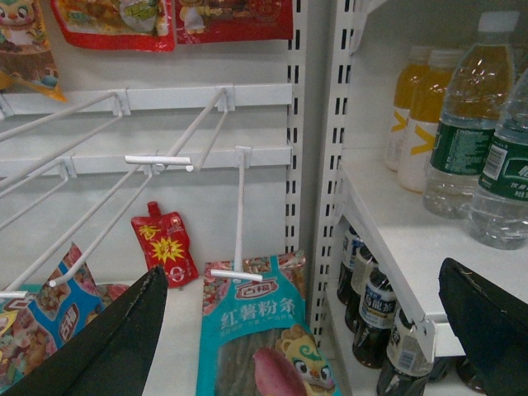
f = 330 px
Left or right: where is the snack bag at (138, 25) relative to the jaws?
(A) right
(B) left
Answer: (B) left
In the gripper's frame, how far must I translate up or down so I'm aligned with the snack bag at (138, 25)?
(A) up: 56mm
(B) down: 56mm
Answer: (A) up: 56mm
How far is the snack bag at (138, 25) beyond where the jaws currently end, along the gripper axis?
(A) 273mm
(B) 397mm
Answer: (B) 397mm
